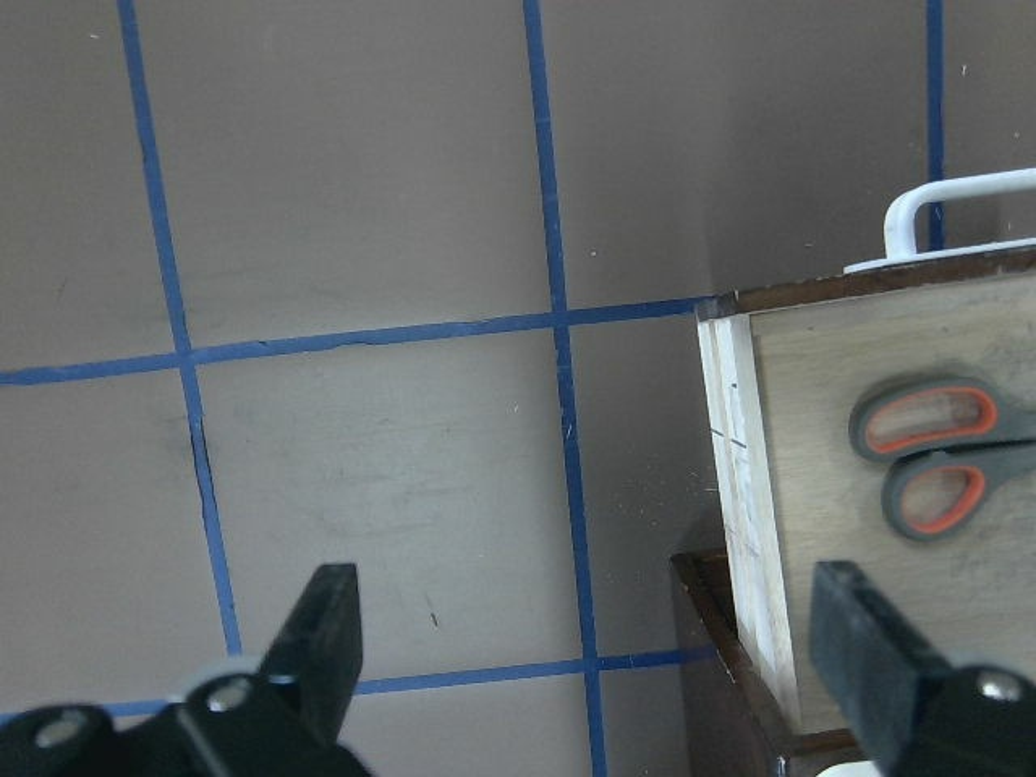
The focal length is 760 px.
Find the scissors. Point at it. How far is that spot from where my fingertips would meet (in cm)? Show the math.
Where the fingertips would meet: pixel (585, 570), depth: about 15.9 cm
Scissors: pixel (955, 441), depth: about 36.5 cm
Forward = object depth - fingertip depth = 36.5 - 15.9 = 20.6 cm
Right of the fingertips: about 19.4 cm
Down from the fingertips: about -1.2 cm
Straight-line distance = sqrt(forward^2 + right^2 + down^2) = sqrt(20.6^2 + 19.4^2 + (-1.2)^2) = 28.3 cm
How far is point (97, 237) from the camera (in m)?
0.467
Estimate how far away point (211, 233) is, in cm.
46.8
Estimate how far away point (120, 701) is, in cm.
51.3
